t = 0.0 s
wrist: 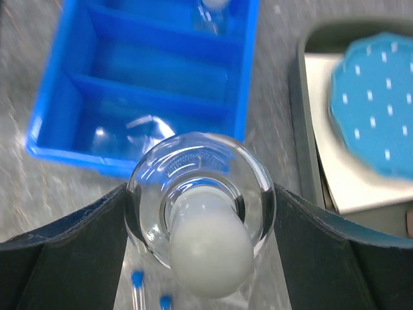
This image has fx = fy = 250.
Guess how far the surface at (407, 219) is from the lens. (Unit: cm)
36.1 centimetres.

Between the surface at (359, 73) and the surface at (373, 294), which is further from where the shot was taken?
The surface at (359, 73).

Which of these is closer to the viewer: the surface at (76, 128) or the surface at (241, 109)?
The surface at (241, 109).

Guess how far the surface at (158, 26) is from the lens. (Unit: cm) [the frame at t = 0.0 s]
28.8 centimetres.

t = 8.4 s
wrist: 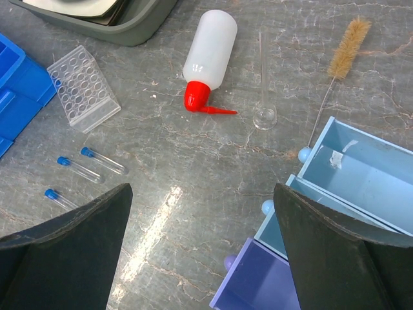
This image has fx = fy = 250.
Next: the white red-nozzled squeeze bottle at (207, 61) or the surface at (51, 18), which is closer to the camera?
The white red-nozzled squeeze bottle at (207, 61).

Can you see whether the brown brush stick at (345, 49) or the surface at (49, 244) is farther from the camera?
The brown brush stick at (345, 49).

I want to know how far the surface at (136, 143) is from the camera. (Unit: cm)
39.0 centimetres.

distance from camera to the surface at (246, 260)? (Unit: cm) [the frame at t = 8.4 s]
29.9 centimetres.

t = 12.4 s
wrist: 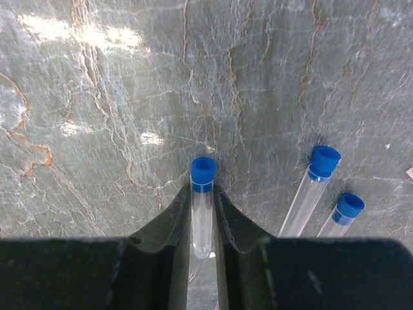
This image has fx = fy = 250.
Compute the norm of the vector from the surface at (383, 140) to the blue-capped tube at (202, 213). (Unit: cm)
10.8 centimetres.

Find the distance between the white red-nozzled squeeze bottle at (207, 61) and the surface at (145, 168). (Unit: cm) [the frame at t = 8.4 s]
17.7 centimetres.

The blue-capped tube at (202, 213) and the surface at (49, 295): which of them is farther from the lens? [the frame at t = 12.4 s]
The blue-capped tube at (202, 213).

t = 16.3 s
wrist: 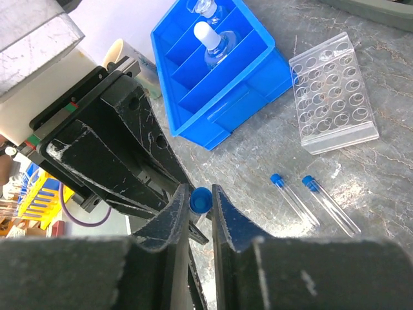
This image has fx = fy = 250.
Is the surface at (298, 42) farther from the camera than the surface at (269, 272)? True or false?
True.

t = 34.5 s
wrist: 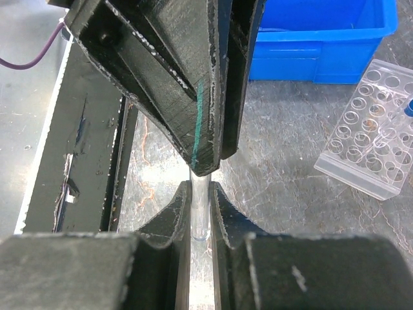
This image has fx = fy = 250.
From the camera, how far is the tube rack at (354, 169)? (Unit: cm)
24.5 centimetres.

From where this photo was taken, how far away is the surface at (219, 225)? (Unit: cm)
8.7 centimetres.

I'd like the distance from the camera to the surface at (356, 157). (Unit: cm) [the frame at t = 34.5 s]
25.0 centimetres.

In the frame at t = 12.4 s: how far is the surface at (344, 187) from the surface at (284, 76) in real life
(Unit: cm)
8.5 centimetres.

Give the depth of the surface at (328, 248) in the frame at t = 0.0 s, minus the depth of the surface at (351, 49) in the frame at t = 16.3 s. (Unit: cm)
-21.7 centimetres.

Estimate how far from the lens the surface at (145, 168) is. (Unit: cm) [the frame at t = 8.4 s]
37.5 centimetres.

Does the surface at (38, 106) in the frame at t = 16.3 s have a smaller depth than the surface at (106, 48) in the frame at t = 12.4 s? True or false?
False.

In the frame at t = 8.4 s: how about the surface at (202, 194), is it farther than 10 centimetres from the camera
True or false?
True.

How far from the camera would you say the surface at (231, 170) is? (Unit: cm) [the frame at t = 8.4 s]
34.5 centimetres.

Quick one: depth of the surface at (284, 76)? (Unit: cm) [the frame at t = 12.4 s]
11.2 centimetres.

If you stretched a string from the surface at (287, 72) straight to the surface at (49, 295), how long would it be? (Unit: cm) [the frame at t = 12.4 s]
11.1 centimetres.

